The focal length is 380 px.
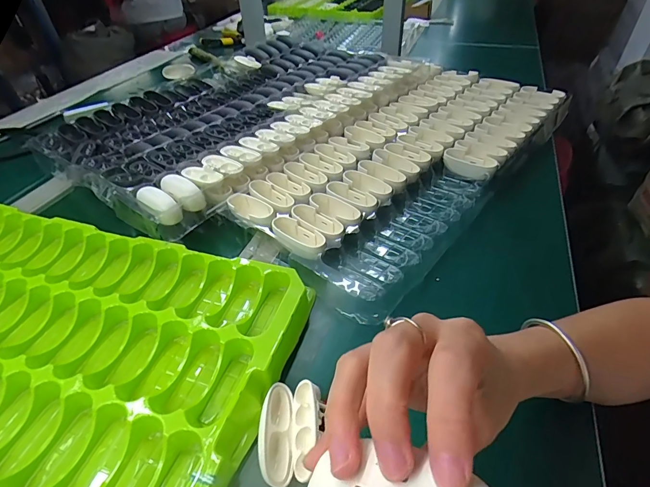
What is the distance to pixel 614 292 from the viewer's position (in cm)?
109.4

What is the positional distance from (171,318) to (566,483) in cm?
42.9

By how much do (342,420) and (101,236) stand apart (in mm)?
383

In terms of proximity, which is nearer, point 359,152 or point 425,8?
point 359,152

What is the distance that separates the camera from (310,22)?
117.4 cm

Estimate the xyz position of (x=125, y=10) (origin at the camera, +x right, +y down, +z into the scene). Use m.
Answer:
(-1.227, -1.434, 2.317)

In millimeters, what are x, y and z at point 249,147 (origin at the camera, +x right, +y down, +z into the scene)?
(-102, -130, 511)

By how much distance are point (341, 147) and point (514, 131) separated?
0.826ft

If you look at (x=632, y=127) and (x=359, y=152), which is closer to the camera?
(x=359, y=152)

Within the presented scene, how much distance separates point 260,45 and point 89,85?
0.413 meters

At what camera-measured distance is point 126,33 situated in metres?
2.255

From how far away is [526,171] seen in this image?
54.9 cm

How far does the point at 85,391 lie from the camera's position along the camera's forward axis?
0.925ft

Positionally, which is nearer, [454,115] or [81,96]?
[454,115]

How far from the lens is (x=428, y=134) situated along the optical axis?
55.3 cm

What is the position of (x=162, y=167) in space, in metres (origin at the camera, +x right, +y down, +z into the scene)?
(-0.211, -0.099, 0.489)

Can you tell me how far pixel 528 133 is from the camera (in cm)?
54.1

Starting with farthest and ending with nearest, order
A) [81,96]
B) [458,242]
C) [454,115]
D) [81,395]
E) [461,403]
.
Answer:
[81,96], [454,115], [458,242], [81,395], [461,403]

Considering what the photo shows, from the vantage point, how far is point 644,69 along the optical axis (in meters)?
1.448

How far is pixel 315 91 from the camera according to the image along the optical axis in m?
0.664

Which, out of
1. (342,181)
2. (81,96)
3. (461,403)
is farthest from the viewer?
(81,96)

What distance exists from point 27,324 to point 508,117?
2.198ft

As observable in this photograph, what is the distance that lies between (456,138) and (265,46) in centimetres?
51.8
